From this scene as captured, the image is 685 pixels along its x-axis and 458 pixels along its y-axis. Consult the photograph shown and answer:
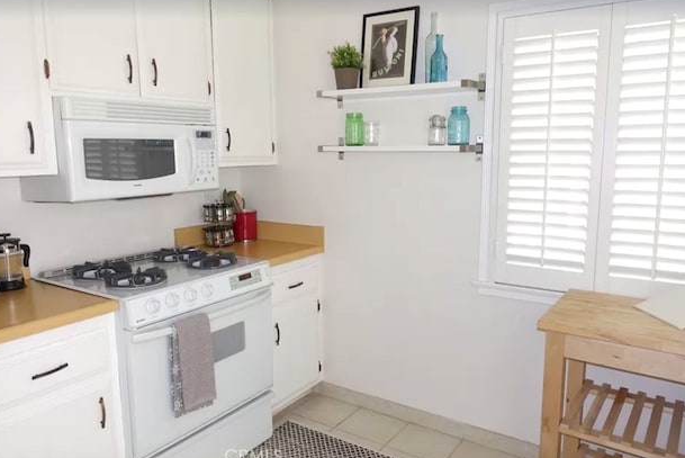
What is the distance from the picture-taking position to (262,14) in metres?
2.88

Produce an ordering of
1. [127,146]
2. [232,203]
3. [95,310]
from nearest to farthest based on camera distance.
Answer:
[95,310], [127,146], [232,203]

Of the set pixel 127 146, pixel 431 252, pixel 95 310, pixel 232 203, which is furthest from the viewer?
pixel 232 203

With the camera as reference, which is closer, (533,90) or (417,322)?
(533,90)

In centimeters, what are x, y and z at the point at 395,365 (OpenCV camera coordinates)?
(30, 77, 285)

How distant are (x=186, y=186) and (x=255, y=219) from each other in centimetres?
80

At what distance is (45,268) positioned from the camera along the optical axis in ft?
7.55

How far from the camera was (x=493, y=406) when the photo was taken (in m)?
2.56

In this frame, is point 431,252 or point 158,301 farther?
point 431,252

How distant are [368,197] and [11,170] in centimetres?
167

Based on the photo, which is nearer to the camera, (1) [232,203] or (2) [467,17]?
(2) [467,17]

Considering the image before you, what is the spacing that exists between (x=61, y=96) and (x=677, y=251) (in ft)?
8.27

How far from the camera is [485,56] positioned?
2.36 m

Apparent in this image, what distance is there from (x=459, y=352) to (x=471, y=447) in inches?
18.8

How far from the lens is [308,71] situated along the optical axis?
2935mm

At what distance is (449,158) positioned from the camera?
2514mm

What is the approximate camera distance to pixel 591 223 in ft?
7.11

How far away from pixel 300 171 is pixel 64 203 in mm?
1286

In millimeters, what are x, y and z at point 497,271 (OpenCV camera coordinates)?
(755, 208, 2443)

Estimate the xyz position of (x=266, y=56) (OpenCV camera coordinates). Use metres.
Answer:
(-0.45, -1.00, 2.93)

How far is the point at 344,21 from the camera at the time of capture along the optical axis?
9.08 ft

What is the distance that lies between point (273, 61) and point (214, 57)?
0.47 m

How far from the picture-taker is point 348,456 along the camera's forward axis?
251 centimetres
